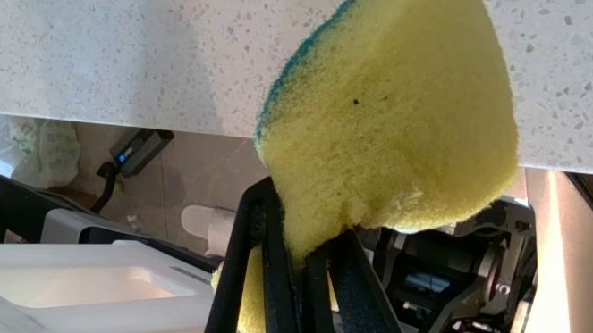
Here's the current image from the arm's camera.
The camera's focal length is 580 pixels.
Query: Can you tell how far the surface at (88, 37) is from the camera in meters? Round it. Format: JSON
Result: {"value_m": 0.43}
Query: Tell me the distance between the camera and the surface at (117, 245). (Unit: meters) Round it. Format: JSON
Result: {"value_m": 0.45}
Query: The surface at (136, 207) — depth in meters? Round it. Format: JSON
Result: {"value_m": 1.88}
